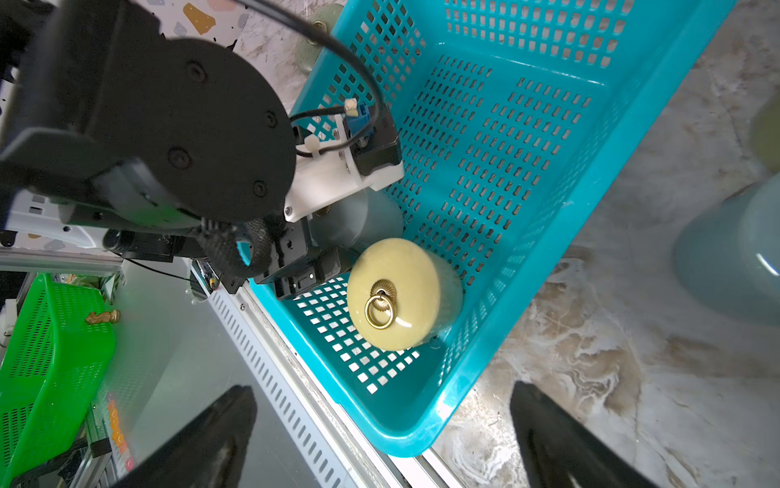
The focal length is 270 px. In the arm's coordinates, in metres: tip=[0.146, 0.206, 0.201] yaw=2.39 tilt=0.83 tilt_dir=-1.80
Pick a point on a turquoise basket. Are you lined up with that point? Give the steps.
Turquoise basket: pixel (529, 92)
Going straight down, the gripper lands at: (452, 361)
Gap right in the image ~ 0.062 m
Gap up in the image ~ 0.224 m
Image right, in the arm's axes = (cos(yaw), sin(yaw)) = (cos(2.39), sin(2.39)) = (-0.731, 0.683)
Image up, in the arm's axes = (-sin(yaw), cos(yaw)) = (-0.683, -0.731)
Move = gap right * image right + gap up * image up = 0.062 * (-0.731, 0.683) + 0.224 * (-0.683, -0.731) = (-0.198, -0.121) m
Goal = tip + move = (0.146, 0.206) + (-0.198, -0.121) = (-0.052, 0.085) m
Distance to move = sqrt((-0.198)**2 + (-0.121)**2) = 0.232 m
Lined up (within 0.02 m)? 0.232 >= 0.02, so no
